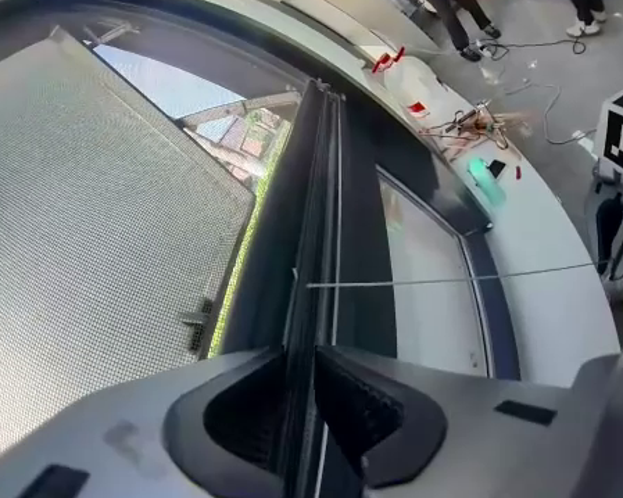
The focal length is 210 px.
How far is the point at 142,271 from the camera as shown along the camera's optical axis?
333 mm

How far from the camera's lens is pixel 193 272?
42.7 centimetres

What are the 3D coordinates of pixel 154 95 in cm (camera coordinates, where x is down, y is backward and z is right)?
(-36.5, -34.7, -36.3)

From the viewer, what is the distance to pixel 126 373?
26.0 cm

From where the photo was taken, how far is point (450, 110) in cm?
90.9

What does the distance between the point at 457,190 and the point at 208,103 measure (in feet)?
2.244

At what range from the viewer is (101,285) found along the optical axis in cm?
26.5

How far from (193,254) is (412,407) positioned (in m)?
0.490

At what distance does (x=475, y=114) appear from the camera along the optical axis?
2.524 ft

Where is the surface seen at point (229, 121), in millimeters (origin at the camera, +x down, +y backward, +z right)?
(-298, -420, -187)

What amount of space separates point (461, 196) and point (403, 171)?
23.0 cm

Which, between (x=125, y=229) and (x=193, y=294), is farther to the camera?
(x=193, y=294)

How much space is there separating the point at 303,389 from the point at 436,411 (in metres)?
0.073

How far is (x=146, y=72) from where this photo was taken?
0.307 meters

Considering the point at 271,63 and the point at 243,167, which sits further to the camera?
the point at 243,167

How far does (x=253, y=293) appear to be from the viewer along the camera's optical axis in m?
0.114

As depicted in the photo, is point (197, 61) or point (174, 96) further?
point (174, 96)
